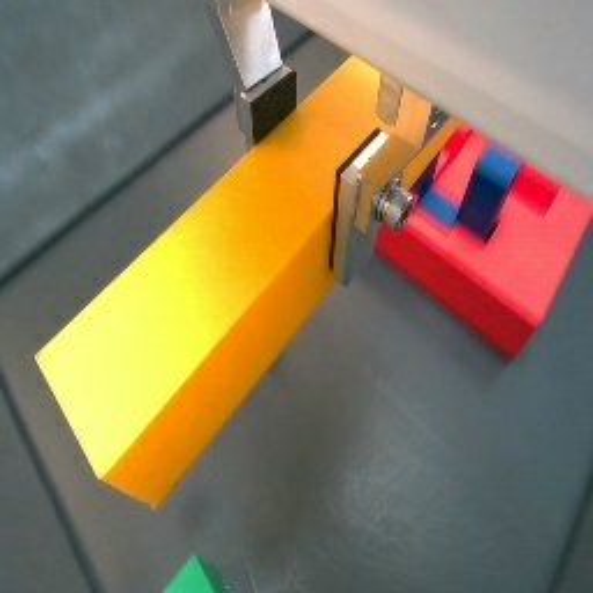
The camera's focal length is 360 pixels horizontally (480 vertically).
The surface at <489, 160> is 0.109 metres above the floor.
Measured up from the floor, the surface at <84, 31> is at 0.103 metres.
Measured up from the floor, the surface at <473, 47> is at 0.292 metres.
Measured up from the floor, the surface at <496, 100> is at 0.287 metres.
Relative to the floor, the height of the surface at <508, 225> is 0.055 metres.
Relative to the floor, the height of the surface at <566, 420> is 0.000 metres.
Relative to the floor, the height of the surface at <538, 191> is 0.042 metres.
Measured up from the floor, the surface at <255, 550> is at 0.000 metres.
